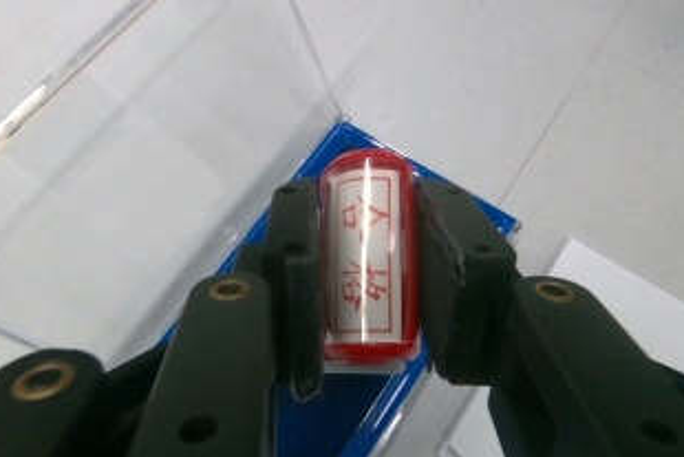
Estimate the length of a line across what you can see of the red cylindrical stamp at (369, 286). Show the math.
Real size: about 4.6 cm
Edges: (367, 150), (371, 362)
Size in the image = sqrt((371 - 367)^2 + (362 - 150)^2) = 212 px
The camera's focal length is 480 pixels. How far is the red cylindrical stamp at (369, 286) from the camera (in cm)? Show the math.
Depth = focal length * real size / size in the image = 480 * 4.6 / 212 = 10.4 cm
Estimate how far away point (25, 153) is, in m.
0.218
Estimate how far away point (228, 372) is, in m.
0.063
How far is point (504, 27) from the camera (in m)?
0.235
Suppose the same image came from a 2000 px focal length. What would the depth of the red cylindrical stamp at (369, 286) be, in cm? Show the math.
Depth = focal length * real size / size in the image = 2000 * 4.6 / 212 = 43.4 cm
